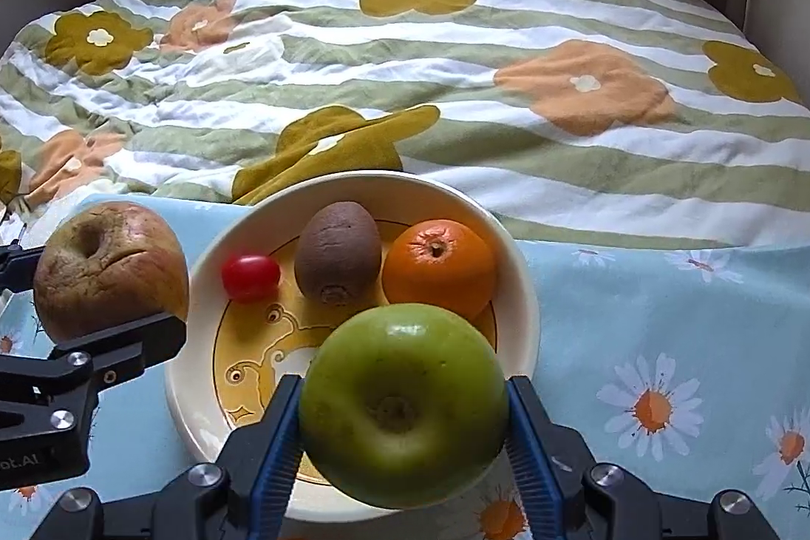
Hey, can you tell me whether the blue daisy cloth located at x=710, y=370 is closer to the camera or farther from it than the green apple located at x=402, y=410?
a. farther b. closer
a
which direction does the blue daisy cloth located at x=710, y=370 need to be dragged to reach the green apple, right or left?
a. left b. right
a
Suppose the fingers open to 100 millimeters. Is the green apple narrow enough to slip between them?
a. Yes b. No
a
